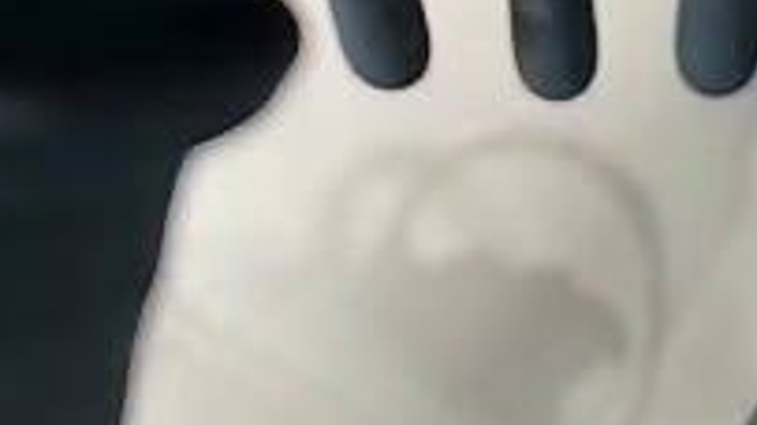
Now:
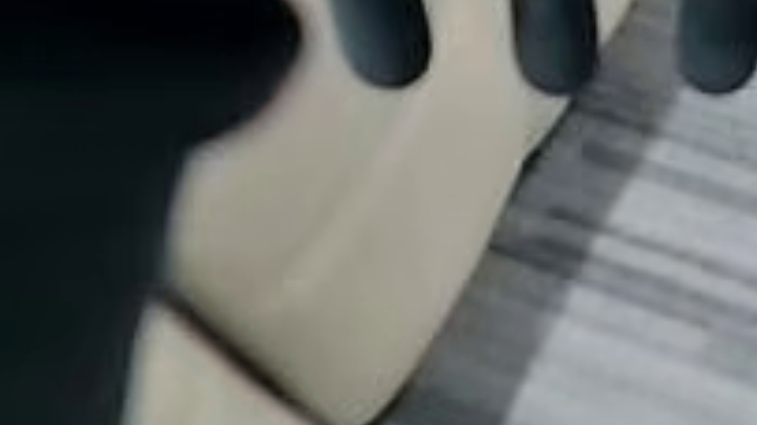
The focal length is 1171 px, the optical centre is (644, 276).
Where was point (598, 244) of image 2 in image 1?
out of view
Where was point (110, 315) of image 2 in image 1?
on the gripper
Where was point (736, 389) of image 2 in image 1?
out of view
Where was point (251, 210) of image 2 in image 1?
out of view
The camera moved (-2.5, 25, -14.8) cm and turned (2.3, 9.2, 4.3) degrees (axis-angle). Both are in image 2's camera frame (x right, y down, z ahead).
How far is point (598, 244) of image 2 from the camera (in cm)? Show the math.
Same point in image 1: out of view, so can't triangulate
Estimated depth ≈ 71.1 cm
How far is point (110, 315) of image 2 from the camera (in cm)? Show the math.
Same point in image 1: it moves with the camera, so can't triangulate
Estimated depth ≈ 6.4 cm
